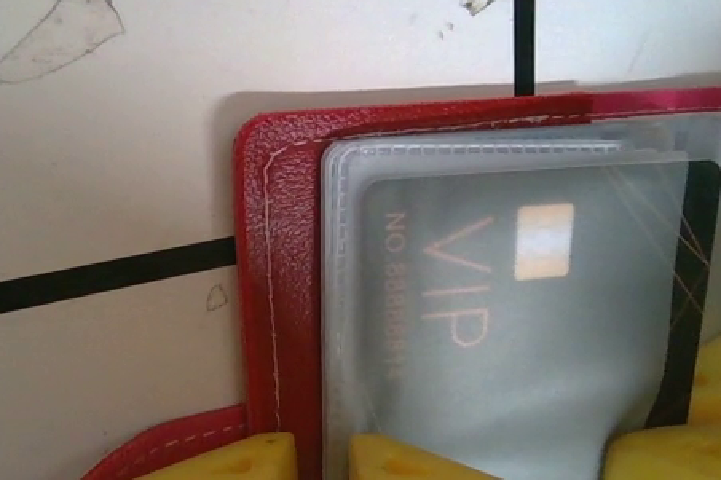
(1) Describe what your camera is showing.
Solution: A red card holder with clear plastic sleeves, one containing a dark card marked VIP, lies on a pale surface with black lines, with yellow gripper fingers along the bottom edge.
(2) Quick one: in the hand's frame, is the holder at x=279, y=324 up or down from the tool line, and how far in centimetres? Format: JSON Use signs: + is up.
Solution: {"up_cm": 2.2}
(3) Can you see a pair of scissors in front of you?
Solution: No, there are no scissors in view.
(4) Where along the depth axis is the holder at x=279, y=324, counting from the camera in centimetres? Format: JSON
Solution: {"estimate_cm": 8.7}
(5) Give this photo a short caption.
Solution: Red card holder with VIP card
